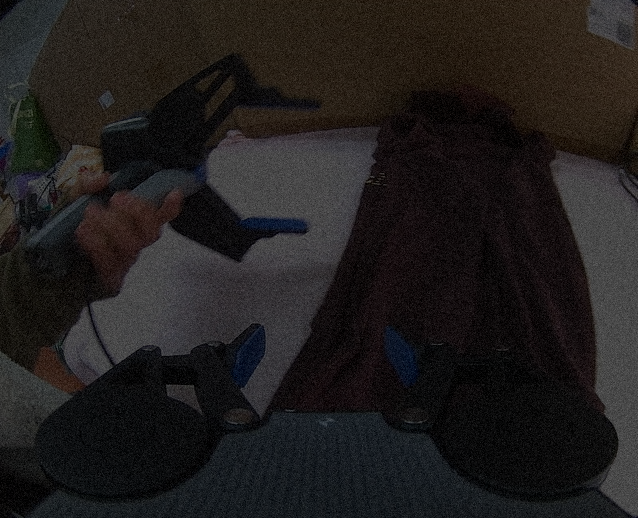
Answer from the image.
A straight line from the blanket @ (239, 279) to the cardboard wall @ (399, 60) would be 15.1 in long.
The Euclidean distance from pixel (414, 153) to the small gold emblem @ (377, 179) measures 2.4 in.
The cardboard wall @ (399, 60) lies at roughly 14.2 in from the camera.
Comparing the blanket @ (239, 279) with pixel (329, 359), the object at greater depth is the blanket @ (239, 279).
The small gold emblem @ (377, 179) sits 13.9 in from the camera.
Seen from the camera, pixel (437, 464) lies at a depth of 1.7 in.
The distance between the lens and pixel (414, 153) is 13.7 in.
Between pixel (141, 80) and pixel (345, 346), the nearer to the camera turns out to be pixel (345, 346).
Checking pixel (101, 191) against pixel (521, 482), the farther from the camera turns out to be pixel (101, 191).
